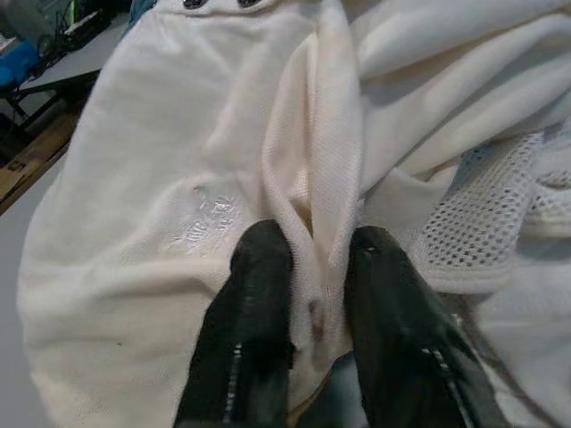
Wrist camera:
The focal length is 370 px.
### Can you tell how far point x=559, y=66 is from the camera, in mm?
91 millimeters.

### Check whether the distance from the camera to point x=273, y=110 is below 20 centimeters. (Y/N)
Y.

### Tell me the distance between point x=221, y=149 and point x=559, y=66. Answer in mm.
98 millimeters.

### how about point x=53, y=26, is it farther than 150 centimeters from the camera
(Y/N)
N.

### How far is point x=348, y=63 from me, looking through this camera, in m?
0.090 meters.

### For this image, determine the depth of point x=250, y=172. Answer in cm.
11.4 centimeters.

